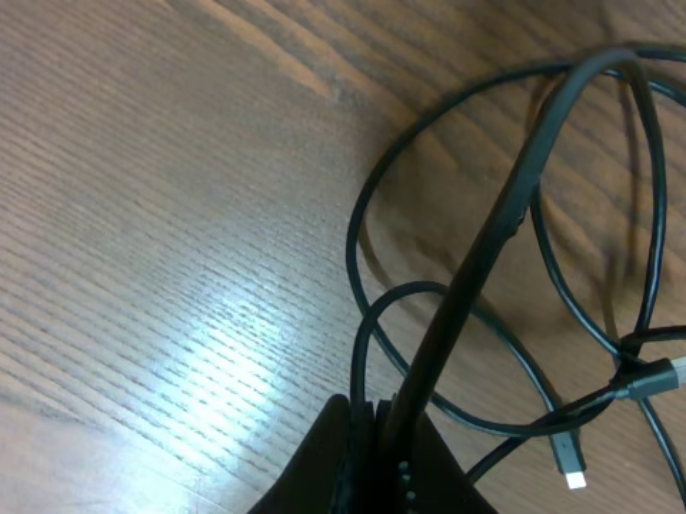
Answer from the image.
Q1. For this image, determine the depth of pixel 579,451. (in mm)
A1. Its depth is about 216 millimetres.

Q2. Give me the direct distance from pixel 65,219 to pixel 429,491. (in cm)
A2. approx 20.8 centimetres

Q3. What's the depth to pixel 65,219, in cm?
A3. 21.2 centimetres, roughly.

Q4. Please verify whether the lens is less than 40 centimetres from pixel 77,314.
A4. yes

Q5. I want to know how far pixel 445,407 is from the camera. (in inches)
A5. 8.5 inches.

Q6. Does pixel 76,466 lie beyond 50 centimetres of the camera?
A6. no

